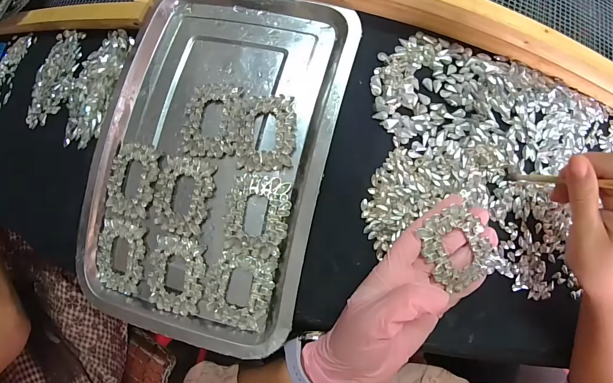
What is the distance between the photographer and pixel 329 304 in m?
0.28

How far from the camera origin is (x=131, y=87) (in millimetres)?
303

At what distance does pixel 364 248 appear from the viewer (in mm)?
283

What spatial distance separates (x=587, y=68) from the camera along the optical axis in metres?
0.25

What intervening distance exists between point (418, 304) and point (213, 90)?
0.23 m

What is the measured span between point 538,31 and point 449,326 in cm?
26.6

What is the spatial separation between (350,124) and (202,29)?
0.546 feet

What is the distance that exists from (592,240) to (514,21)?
7.57 inches

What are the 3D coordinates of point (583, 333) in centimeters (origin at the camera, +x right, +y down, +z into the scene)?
(21.7, 11.5, 21.9)

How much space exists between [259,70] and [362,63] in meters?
0.09

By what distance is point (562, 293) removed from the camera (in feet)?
0.86

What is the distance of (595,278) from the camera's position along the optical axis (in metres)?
0.19

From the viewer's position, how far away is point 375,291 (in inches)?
8.96

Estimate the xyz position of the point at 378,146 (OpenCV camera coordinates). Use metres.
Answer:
(0.057, -0.036, 0.290)

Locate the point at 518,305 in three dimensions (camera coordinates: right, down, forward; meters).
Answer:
(0.178, 0.098, 0.268)

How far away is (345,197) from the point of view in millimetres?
285

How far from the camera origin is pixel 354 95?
0.970 feet

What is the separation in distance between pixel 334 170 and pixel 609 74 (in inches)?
10.64
